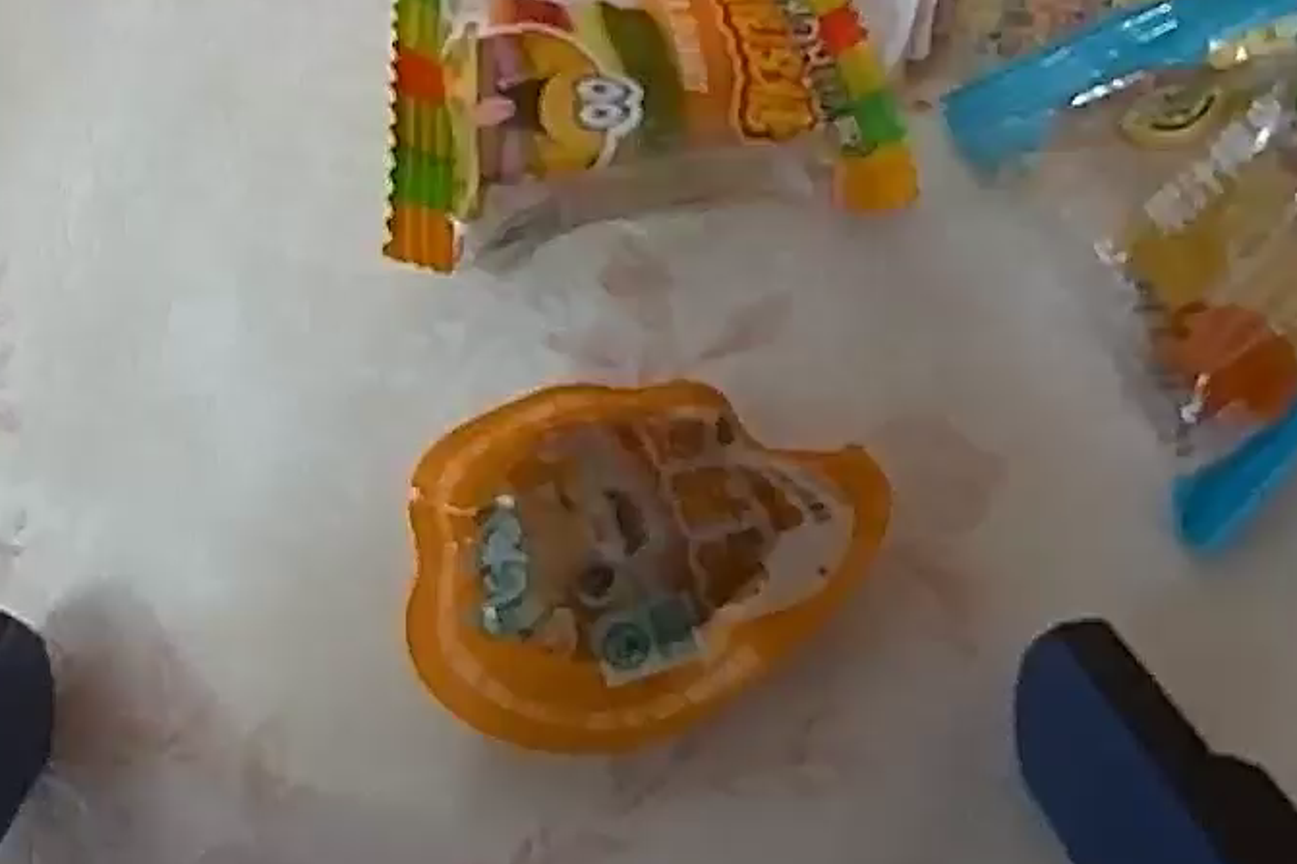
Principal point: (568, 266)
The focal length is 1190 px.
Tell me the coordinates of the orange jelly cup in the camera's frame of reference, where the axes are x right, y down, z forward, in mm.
(11, 25, 105)
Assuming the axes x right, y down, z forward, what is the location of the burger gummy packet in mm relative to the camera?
(13, -23, 130)
